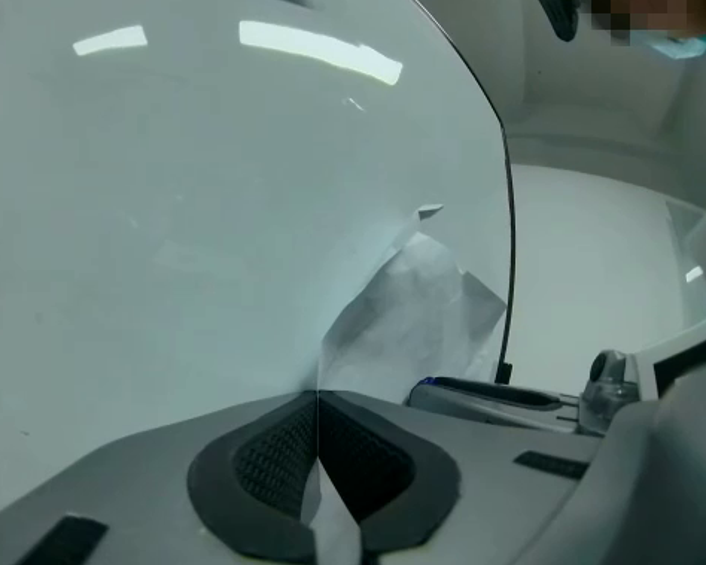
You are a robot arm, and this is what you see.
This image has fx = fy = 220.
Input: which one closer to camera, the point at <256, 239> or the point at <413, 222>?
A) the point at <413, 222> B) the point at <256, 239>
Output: B) the point at <256, 239>
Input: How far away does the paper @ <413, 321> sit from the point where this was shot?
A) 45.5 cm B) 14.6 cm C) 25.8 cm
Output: B) 14.6 cm
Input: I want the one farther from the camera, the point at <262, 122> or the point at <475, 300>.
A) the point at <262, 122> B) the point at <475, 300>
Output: B) the point at <475, 300>
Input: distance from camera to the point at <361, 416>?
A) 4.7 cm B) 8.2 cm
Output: B) 8.2 cm
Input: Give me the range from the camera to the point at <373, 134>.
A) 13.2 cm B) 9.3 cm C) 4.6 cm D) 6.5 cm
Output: A) 13.2 cm
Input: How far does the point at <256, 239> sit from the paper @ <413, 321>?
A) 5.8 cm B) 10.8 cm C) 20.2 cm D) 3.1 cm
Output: B) 10.8 cm
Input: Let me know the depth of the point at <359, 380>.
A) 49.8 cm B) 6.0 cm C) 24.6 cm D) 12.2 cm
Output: D) 12.2 cm
